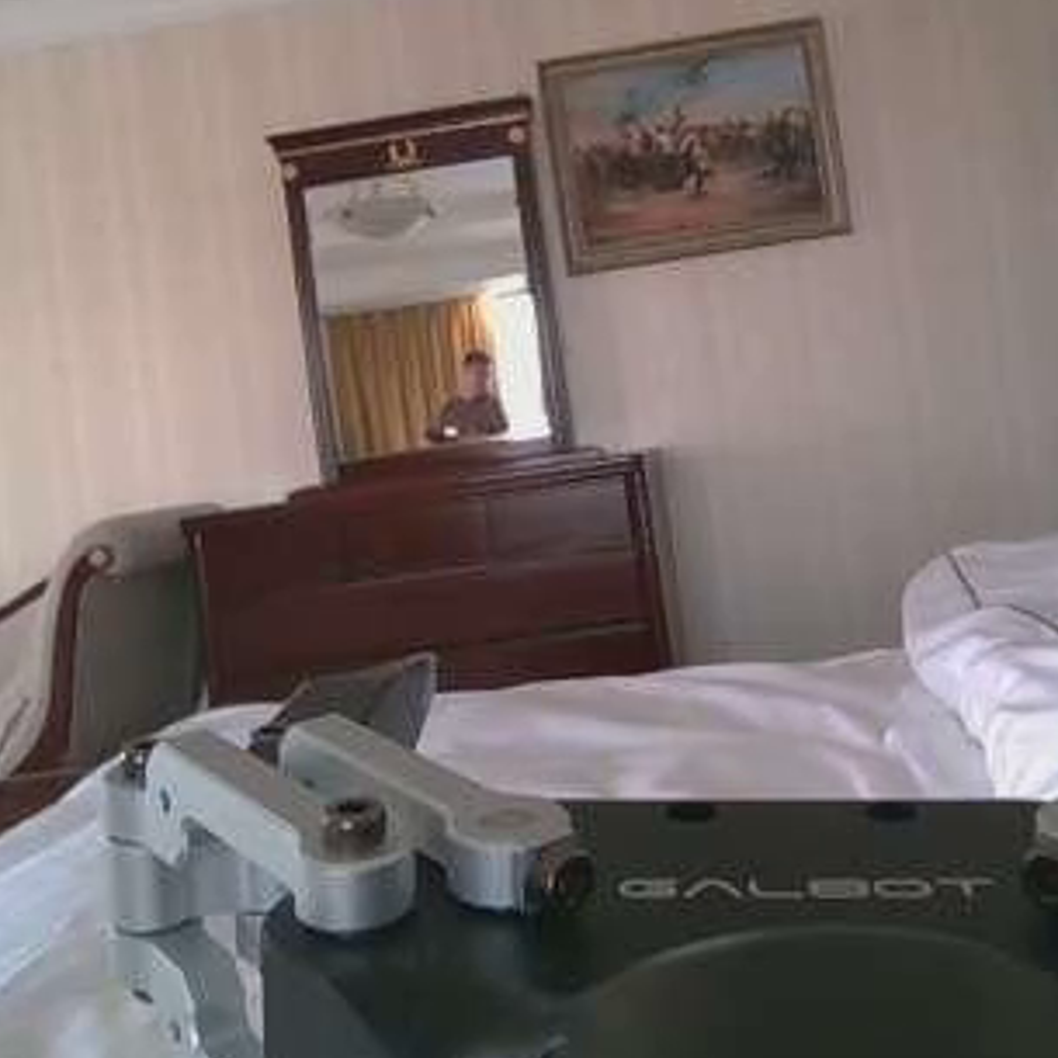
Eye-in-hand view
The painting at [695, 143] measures 0.77 metres across.
